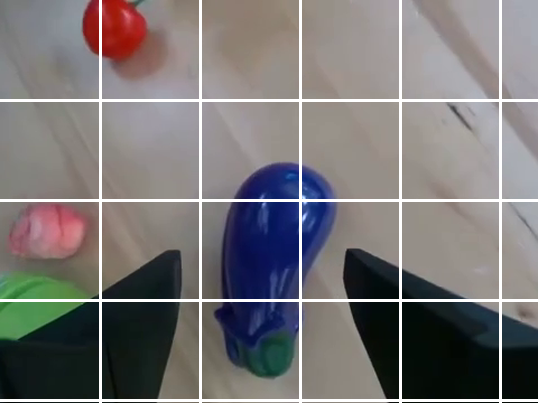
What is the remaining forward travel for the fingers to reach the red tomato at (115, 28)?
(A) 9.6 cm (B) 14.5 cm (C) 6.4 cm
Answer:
C
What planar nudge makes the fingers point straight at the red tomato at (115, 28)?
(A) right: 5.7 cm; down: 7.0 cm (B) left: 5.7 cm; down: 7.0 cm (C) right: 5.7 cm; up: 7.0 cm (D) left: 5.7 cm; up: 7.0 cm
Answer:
D
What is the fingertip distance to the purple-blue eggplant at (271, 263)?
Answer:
0.5 cm.
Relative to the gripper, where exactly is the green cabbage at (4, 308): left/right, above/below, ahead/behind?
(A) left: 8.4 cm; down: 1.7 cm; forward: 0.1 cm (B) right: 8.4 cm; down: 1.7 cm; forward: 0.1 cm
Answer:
A
